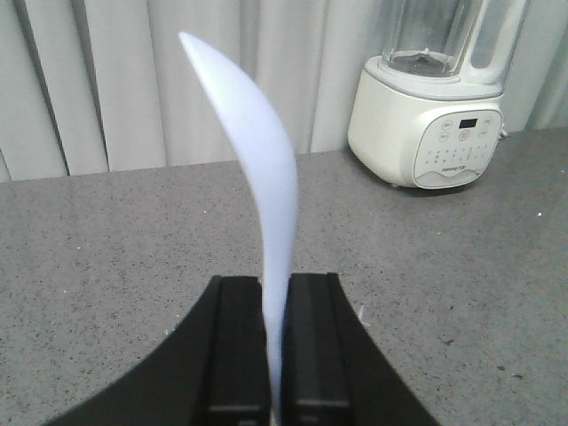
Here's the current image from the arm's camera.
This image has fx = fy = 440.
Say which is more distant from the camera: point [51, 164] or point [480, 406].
point [51, 164]
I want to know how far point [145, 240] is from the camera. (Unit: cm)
59
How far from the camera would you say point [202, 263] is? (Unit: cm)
56
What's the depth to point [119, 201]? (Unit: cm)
66
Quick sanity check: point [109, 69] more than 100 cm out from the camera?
no
